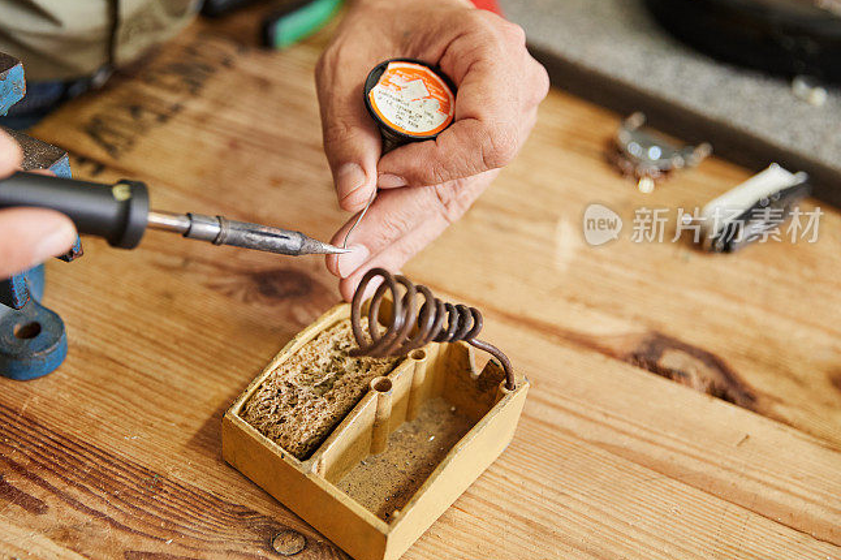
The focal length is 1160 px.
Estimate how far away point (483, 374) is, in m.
0.436
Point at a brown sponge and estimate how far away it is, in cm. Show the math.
Location: (313, 391)
Opposite edges: (262, 434), (363, 322)
Span in pixels = √((363 − 262)² + (434 − 322)²) = 151 px
Physical span ≈ 5.5 cm
Depth = focal length × physical span ÷ span in pixels = 1160 × 5.5 ÷ 151 = 42.3 cm
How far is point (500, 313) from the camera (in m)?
0.490
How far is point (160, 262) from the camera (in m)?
0.498
